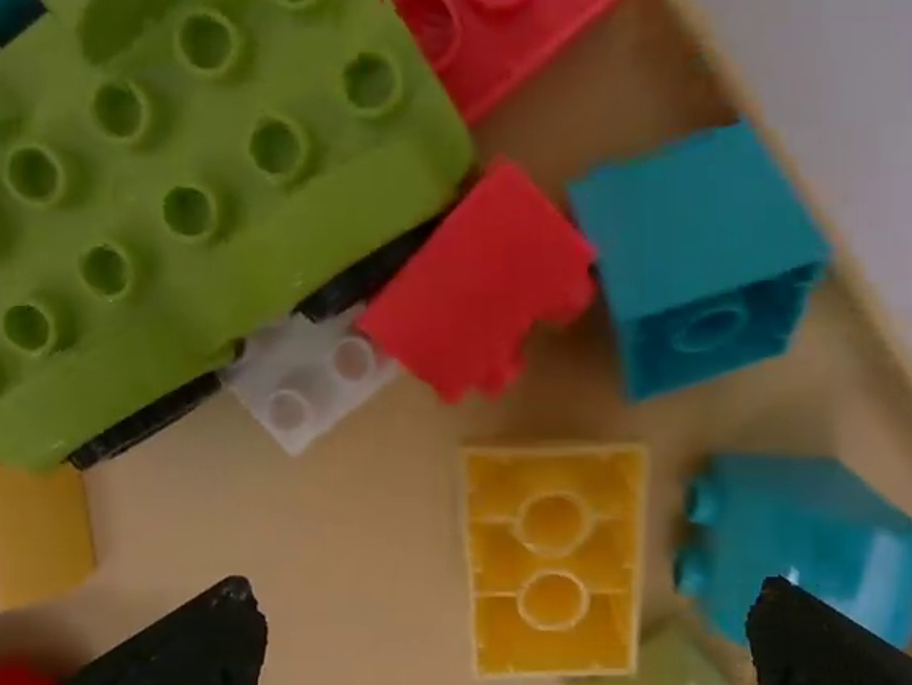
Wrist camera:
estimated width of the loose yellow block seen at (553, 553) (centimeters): 3
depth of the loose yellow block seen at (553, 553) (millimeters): 114
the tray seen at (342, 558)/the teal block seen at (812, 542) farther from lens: tray
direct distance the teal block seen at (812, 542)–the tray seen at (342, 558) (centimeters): 10
